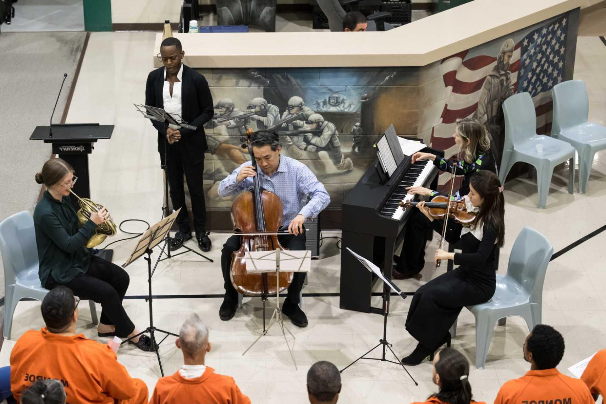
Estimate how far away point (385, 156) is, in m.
5.797
